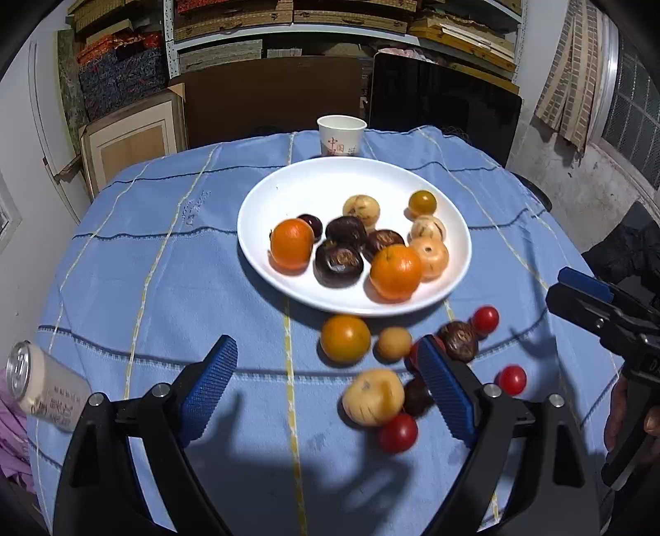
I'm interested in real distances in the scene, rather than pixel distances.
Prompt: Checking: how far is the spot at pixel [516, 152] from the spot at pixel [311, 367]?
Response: about 181.9 cm

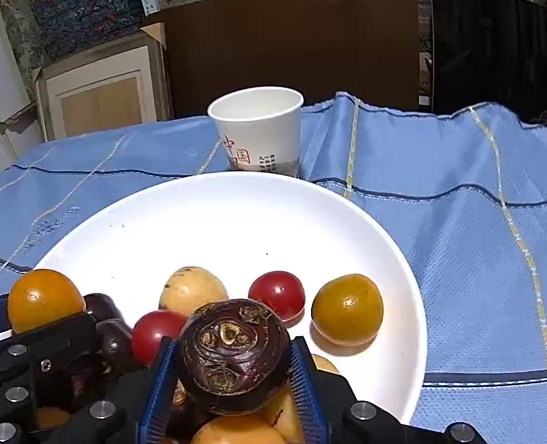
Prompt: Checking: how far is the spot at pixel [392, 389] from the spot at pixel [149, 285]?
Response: about 16.8 cm

